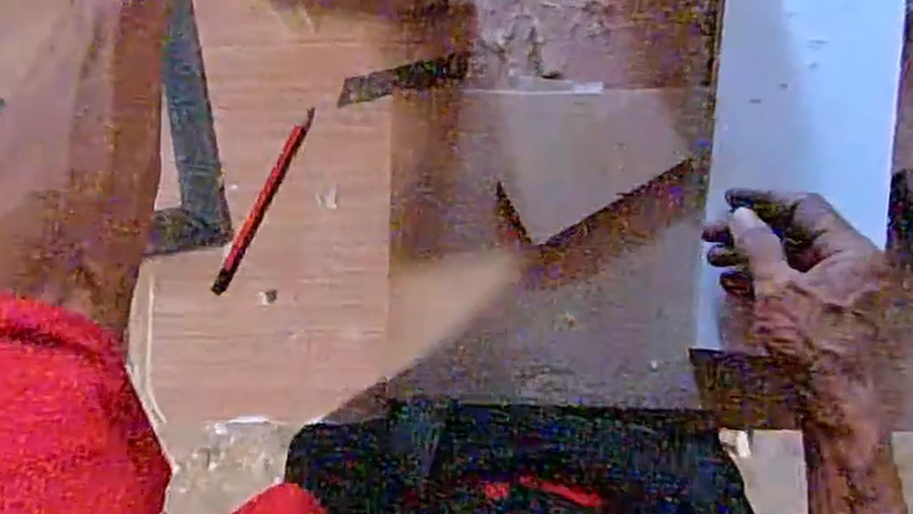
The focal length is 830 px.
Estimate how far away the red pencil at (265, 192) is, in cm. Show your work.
Opposite edges: (311, 108), (214, 294)
Physical size across the view ≈ 14.2 cm
Size in the image = √((311 - 214)² + (294 - 108)²) = 210 px
Distance = focal length × physical size / size in the image = 830 × 14.2 / 210 = 56.1 cm
